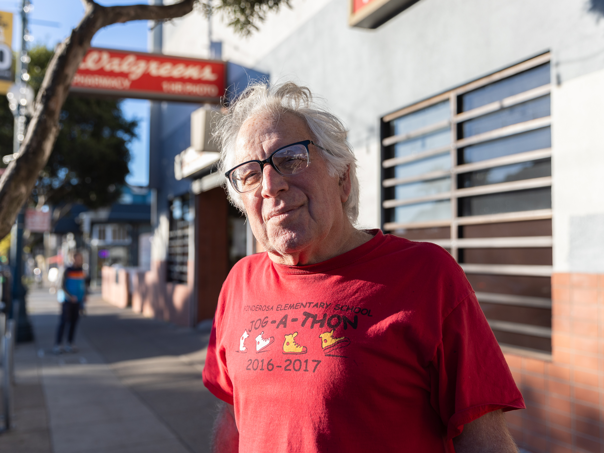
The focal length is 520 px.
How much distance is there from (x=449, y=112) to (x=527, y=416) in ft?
8.78

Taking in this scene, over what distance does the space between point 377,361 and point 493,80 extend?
3.56 metres

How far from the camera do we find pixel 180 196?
12874 millimetres

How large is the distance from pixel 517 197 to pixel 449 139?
93 centimetres

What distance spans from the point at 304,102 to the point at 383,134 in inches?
155

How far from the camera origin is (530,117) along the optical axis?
4076mm

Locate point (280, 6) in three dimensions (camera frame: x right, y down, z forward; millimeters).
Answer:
(-315, -3183, 7506)

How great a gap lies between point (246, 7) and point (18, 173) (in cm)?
313

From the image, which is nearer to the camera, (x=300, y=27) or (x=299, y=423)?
(x=299, y=423)

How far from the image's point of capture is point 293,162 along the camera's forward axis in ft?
5.53

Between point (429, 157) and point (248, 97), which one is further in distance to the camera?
point (429, 157)

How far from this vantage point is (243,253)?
37.4ft

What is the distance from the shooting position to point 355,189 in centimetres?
189

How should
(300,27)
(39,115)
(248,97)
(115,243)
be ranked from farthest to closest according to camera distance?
(115,243) → (300,27) → (39,115) → (248,97)

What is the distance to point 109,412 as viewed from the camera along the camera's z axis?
5754 millimetres

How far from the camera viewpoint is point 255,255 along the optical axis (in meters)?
2.10

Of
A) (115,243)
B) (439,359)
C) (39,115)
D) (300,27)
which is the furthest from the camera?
(115,243)

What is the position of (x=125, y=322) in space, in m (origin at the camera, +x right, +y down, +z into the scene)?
(-4.63, 2.52, 13.55)

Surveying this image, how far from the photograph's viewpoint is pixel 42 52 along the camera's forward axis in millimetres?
16486

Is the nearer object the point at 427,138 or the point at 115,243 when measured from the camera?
the point at 427,138

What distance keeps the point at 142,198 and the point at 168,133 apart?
19.7 metres

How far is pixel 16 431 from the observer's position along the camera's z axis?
517cm

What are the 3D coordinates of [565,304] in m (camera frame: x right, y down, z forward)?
(1.83, 0.54, 3.61)
